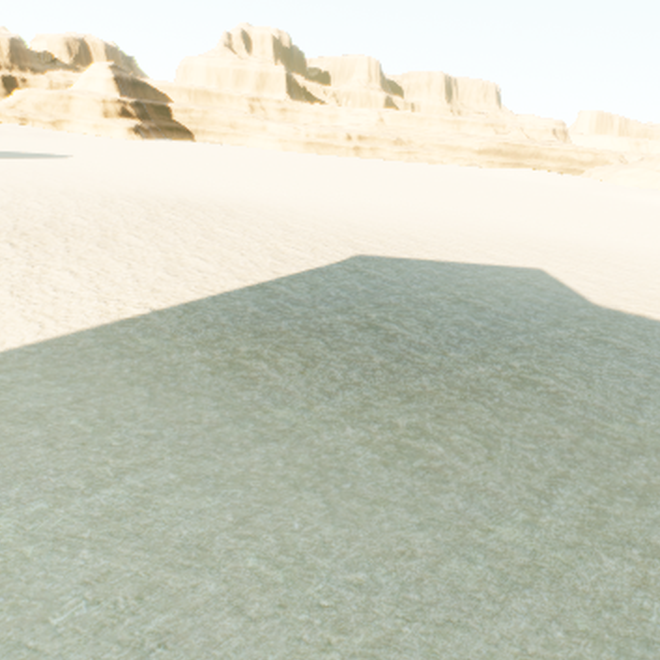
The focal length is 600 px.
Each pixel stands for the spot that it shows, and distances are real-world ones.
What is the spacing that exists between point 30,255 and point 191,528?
42.5ft

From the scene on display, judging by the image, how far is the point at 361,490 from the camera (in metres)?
7.29

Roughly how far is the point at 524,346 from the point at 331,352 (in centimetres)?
427

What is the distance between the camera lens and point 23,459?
7.61m

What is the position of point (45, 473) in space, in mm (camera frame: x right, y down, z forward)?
(-3170, 1593, 7336)

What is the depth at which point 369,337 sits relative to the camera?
40.9 ft

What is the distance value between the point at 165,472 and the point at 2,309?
7.12m

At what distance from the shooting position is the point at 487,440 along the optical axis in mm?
8611

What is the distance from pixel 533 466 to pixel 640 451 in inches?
73.9

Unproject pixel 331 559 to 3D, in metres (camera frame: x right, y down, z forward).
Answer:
(0.06, 2.25, 6.16)

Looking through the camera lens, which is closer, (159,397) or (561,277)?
(159,397)

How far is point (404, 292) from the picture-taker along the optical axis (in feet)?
52.9

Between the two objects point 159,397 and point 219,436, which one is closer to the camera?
point 219,436

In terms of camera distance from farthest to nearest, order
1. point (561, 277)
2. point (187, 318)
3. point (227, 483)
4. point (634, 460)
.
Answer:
point (561, 277) > point (187, 318) > point (634, 460) > point (227, 483)

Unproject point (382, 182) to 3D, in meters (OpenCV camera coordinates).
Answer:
(4.75, -13.05, 51.37)

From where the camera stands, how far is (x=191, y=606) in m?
5.56

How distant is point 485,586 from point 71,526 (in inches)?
163

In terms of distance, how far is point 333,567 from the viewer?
6.07 m

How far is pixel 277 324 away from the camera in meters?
12.9

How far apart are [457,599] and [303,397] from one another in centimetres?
444

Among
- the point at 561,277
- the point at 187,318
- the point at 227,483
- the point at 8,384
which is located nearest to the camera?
the point at 227,483

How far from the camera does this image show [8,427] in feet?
27.2

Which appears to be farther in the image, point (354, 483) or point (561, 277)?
point (561, 277)
